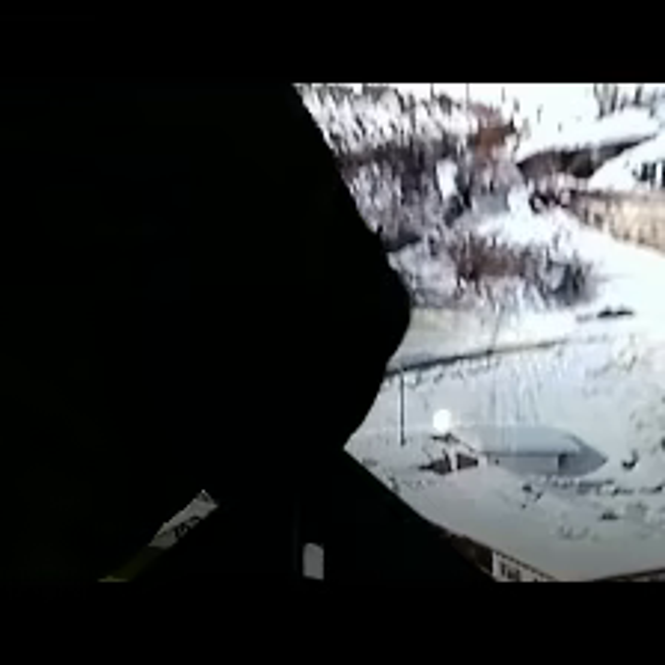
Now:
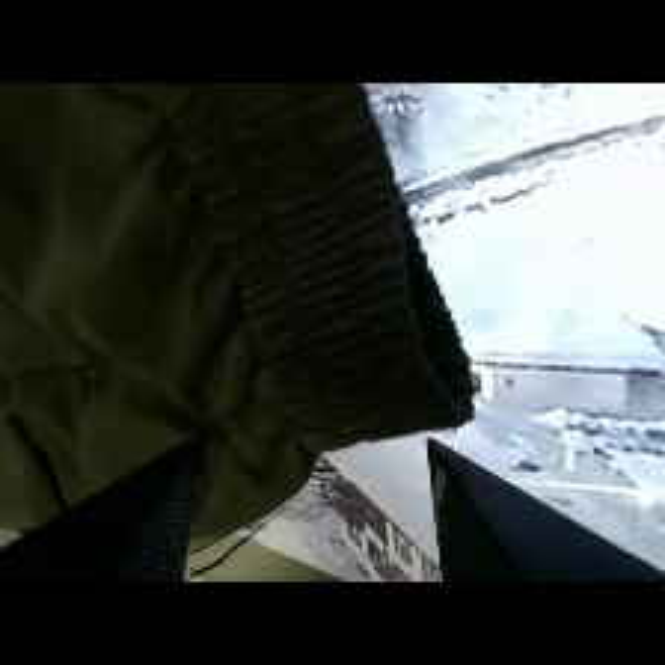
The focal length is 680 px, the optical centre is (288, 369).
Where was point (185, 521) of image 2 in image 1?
on the gripper
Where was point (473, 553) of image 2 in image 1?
on the gripper
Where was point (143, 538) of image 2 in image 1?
on the gripper
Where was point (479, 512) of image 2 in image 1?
on the gripper
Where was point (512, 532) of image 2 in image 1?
on the gripper
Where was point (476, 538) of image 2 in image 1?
on the gripper
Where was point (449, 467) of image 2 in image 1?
on the gripper
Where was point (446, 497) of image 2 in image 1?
on the gripper
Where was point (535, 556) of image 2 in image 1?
on the gripper
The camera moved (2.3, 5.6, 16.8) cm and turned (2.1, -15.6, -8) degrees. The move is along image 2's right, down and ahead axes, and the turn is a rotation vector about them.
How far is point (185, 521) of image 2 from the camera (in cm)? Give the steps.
Match in image 1: it moves with the camera, so can't triangulate
Estimated depth ≈ 15.4 cm
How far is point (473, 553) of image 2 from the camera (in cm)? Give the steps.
Match in image 1: it moves with the camera, so can't triangulate
Estimated depth ≈ 13.3 cm
